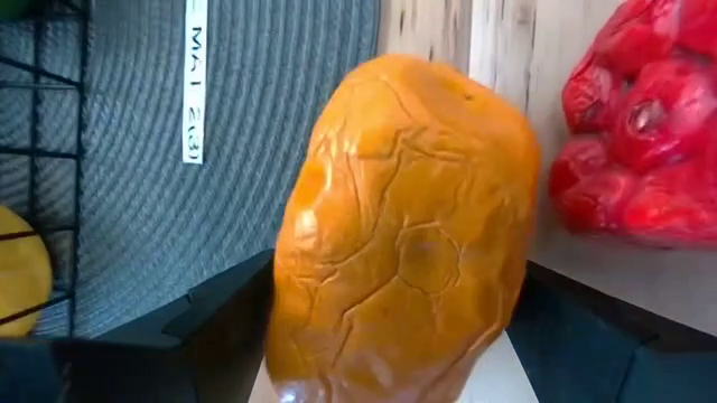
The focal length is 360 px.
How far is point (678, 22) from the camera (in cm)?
6.4
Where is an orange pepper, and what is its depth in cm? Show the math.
Pixel: (403, 213)
Edge pixels: (284, 221), (526, 260)
Apparent span = √((526 − 284)² + (260 − 221)²) = 245 px
True span ≈ 5.1 cm
Depth = focal length × true span ÷ apparent span = 360 × 5.1 ÷ 245 = 7.5 cm
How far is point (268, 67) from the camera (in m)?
0.126
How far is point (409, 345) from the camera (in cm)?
7.4
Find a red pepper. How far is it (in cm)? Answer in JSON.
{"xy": [639, 122], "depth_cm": 7.0}
